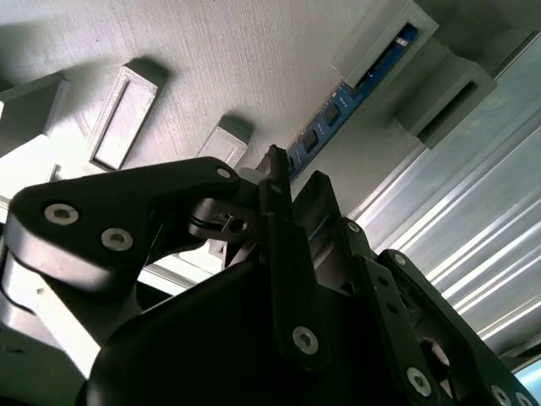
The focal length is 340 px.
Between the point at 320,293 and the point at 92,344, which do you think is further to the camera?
the point at 320,293

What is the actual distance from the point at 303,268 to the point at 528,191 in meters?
0.175

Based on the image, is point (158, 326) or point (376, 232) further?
point (376, 232)

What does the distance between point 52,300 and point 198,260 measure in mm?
158

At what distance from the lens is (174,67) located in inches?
5.97

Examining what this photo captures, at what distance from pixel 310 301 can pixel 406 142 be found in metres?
0.123

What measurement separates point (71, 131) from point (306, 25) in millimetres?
126

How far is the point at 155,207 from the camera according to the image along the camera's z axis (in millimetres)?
88

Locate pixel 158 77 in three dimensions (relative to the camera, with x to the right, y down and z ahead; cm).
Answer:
(-5.1, -5.6, 15.2)

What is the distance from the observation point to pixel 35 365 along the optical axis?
5.226 ft

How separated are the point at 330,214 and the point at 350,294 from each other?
43 mm

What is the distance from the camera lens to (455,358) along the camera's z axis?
92 millimetres

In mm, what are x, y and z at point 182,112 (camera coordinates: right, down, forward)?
(-43, -43, 163)

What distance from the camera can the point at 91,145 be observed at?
161 mm

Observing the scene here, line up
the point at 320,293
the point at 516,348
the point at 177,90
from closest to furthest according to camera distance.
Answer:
the point at 320,293
the point at 177,90
the point at 516,348

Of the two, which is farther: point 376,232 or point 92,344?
point 376,232

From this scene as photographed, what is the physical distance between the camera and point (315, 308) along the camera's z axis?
7.7cm

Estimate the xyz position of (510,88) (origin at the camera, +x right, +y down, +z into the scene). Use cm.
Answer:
(11.6, -5.4, 15.9)

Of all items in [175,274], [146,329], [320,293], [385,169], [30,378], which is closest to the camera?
[146,329]

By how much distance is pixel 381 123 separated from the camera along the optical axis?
16.5cm

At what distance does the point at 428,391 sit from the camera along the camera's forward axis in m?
0.066

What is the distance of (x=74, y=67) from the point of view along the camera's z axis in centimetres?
15.2
